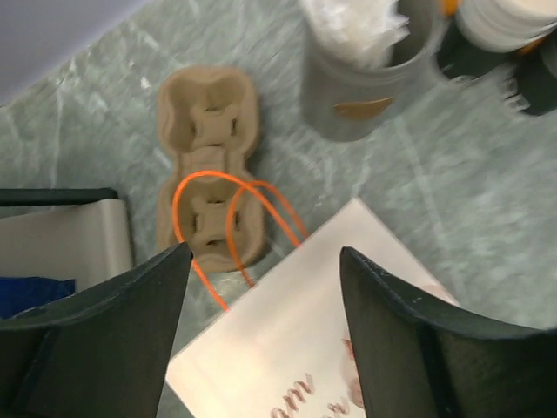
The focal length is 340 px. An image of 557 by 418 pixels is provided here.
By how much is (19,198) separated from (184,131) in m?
0.169

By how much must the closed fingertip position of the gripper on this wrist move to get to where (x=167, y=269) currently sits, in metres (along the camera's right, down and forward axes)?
(-0.033, 0.003, -0.028)

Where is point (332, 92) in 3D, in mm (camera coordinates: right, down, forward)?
(48, -104, 299)

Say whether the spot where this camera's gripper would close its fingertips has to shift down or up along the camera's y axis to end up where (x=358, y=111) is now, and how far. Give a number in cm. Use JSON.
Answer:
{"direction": "up", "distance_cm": 11.1}

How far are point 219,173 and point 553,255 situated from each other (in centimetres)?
37.9

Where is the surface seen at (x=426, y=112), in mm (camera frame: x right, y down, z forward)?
(180, -118, 407)

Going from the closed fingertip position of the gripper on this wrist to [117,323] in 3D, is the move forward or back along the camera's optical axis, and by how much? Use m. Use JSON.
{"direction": "back", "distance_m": 0.065}

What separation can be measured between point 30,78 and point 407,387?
531 millimetres

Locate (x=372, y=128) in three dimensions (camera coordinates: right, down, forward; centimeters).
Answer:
(10.8, -9.3, 38.4)

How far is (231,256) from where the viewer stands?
0.337 m

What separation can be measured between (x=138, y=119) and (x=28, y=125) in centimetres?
14.0

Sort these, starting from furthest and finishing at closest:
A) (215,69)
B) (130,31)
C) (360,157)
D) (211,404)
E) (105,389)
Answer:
(130,31)
(360,157)
(215,69)
(211,404)
(105,389)

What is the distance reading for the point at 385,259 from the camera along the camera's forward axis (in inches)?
10.68

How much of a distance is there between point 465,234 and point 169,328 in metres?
0.363

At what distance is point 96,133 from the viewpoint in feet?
1.360

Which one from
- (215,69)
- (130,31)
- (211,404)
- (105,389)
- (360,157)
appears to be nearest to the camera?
(105,389)

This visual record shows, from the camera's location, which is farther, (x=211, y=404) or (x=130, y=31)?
(x=130, y=31)

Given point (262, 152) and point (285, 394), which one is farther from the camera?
point (262, 152)

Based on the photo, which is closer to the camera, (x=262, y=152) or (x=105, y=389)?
(x=105, y=389)

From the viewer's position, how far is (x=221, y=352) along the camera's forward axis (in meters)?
0.255

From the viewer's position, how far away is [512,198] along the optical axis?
38.9 centimetres

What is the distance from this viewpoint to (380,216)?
0.390 meters

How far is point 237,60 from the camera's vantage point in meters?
0.424

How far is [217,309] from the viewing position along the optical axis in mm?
380

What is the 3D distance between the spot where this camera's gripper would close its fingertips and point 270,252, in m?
0.240

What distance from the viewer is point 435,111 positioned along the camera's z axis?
1.334 ft
